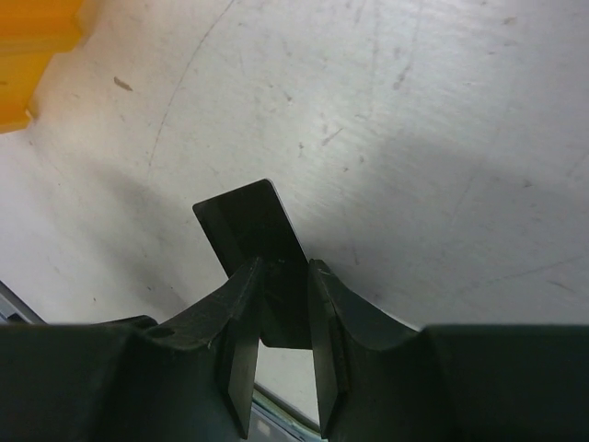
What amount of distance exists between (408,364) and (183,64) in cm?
13.8

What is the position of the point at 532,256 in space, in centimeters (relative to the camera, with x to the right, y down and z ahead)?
(6.9, 1.1, 10.3)

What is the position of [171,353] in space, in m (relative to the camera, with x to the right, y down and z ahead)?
(-0.014, 0.016, 0.043)

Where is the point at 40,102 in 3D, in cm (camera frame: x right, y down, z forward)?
(-14.8, -6.9, 21.0)

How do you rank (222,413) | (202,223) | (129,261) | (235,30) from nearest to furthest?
(222,413)
(235,30)
(202,223)
(129,261)

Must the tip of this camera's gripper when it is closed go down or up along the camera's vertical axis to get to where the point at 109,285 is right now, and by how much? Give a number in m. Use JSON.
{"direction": "down", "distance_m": 0.031}

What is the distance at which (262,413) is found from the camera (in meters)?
0.212

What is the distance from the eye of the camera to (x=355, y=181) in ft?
0.403

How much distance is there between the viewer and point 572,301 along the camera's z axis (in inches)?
4.03

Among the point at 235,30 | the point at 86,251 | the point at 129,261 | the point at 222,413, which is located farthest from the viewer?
the point at 86,251

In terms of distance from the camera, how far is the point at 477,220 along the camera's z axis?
10.7 cm

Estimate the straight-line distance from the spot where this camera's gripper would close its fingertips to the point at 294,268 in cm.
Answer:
0.9

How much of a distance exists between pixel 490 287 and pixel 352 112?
7.0 centimetres

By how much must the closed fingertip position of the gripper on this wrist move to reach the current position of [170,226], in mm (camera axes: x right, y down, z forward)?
(-63, -15, 45)

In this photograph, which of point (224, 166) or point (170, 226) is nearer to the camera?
point (224, 166)

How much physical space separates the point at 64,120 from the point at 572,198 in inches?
9.30

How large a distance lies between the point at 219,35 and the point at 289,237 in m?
0.079

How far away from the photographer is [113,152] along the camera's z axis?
19.2cm

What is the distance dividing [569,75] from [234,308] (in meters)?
0.095

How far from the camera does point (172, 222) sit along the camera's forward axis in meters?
0.192

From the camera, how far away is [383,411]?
4.8cm

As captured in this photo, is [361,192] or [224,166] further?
[224,166]

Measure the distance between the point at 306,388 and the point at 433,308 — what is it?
9.7 cm

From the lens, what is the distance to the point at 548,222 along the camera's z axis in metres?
0.097

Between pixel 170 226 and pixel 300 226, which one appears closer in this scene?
pixel 300 226

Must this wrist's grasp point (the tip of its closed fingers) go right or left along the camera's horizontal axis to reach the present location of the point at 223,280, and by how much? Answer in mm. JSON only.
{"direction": "left", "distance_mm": 33}

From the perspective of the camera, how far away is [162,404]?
0.141 ft
